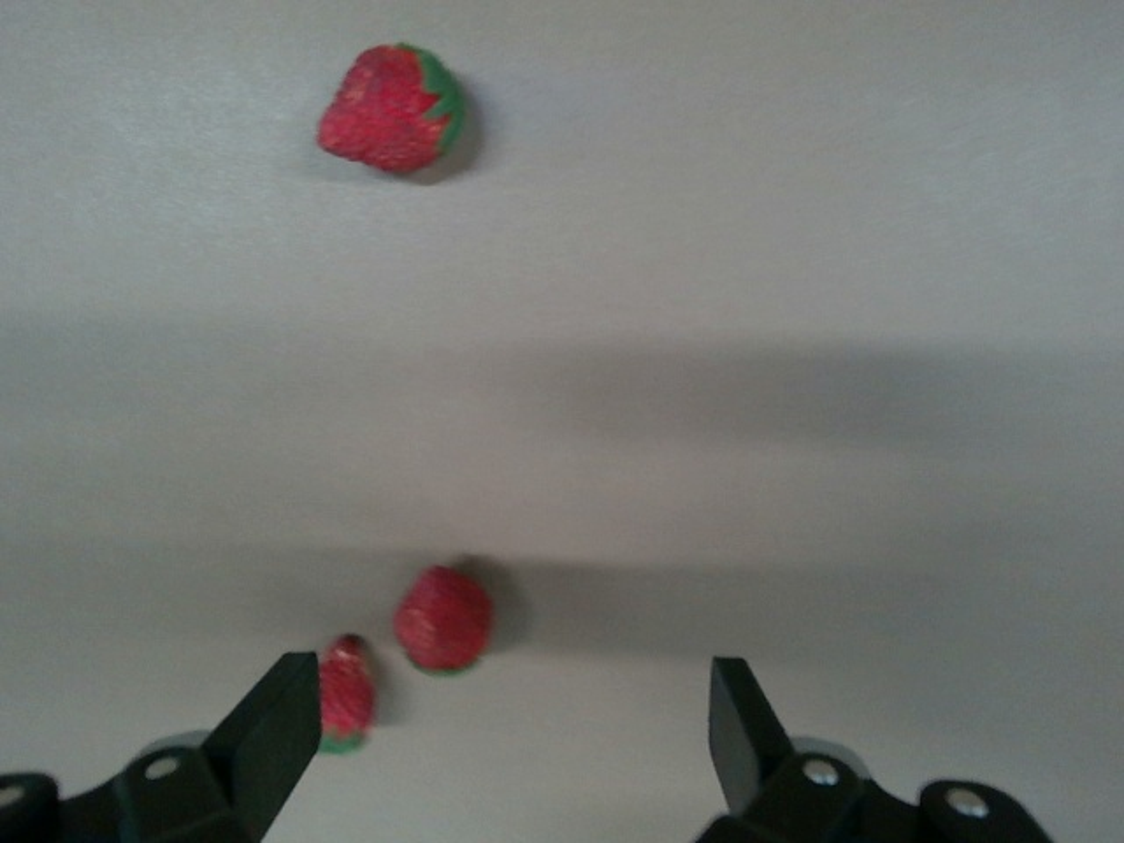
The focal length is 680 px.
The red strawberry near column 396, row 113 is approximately 0.031m in width.
